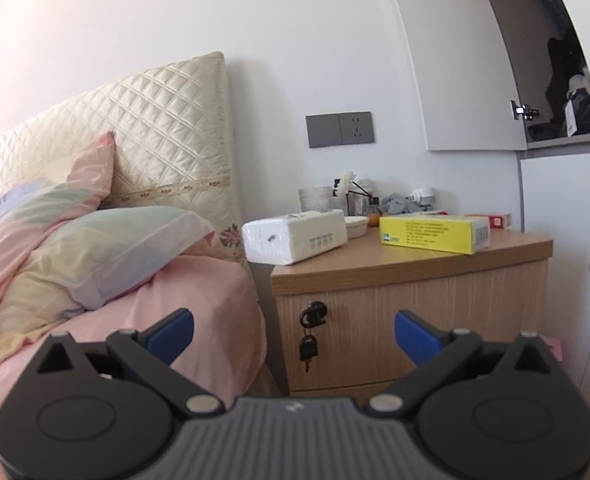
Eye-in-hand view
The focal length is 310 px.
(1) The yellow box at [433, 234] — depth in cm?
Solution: 37.2 cm
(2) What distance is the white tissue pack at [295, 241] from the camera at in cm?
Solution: 38.8 cm
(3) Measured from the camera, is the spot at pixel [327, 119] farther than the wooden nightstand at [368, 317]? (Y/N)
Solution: Y
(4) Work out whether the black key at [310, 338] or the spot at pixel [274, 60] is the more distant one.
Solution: the spot at pixel [274, 60]
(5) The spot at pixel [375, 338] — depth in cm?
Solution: 36.5 cm
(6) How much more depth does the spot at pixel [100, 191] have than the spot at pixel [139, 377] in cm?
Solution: 47.7 cm
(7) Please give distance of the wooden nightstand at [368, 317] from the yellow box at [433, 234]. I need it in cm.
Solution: 13.5 cm
